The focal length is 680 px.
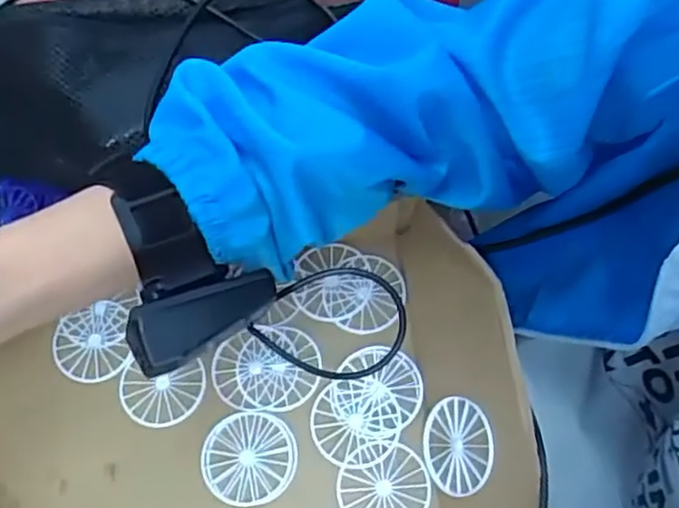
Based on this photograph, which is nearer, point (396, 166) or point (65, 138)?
point (396, 166)

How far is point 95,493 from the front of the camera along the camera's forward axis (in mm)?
383

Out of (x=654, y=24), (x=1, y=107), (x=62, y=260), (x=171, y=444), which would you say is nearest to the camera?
(x=654, y=24)

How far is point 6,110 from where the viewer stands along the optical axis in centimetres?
43.3

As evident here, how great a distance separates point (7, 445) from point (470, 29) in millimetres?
339

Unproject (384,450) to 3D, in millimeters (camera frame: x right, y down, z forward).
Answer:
(25, 110, 376)

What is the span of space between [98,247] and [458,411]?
20.1 cm

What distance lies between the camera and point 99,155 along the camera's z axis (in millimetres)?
427

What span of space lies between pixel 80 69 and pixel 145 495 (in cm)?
26.2

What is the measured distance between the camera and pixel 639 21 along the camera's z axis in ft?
0.837

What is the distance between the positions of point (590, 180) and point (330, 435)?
196 millimetres

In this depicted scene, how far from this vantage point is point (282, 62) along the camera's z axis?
0.322 m

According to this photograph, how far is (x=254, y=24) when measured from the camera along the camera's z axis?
17.86 inches

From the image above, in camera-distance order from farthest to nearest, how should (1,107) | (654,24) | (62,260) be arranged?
(1,107)
(62,260)
(654,24)

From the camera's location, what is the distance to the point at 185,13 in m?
0.446

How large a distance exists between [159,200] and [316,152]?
0.074 metres

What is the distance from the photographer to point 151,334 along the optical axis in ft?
0.985

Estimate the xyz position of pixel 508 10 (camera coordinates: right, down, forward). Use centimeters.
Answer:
(7.6, -11.0, 30.5)

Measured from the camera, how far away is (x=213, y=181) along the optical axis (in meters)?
0.298

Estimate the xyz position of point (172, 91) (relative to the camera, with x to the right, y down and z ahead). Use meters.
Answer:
(-0.075, -0.073, 0.305)

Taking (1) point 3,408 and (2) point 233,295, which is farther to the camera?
(1) point 3,408

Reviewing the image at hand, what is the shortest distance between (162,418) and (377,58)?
9.27 inches

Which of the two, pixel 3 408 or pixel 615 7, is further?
pixel 3 408
